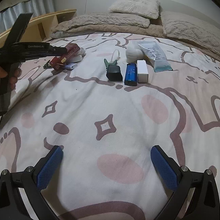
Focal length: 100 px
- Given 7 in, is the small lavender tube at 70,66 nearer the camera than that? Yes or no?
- no
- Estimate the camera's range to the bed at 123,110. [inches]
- That's 5.4 in.
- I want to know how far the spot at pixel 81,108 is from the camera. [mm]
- Around 143 mm.
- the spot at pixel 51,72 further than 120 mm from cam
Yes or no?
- yes
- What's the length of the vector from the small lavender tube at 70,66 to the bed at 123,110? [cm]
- Around 18.2 cm.
